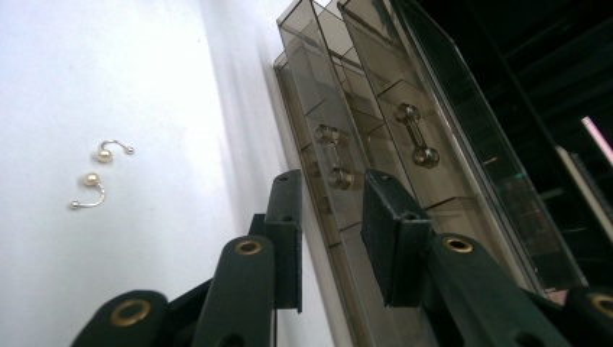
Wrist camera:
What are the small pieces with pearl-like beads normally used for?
Wearing as jewellery
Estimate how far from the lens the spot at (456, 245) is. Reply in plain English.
7.0 cm, roughly.
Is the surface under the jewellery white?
Yes, it's white.
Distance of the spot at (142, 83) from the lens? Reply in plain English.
Around 16.7 cm.
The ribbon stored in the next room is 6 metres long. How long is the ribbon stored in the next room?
6 metres
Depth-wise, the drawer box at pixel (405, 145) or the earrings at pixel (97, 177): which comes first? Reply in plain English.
Closer: the earrings
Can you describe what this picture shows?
A dark two-fingered gripper is held over a white surface, with two small pieces of pearl jewellery on the left and a smoky see-through box with drawers on the right.
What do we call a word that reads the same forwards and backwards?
A word that reads the same in both directions is called a palindrome.
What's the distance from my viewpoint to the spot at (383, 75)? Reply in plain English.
18.2 cm from the camera.
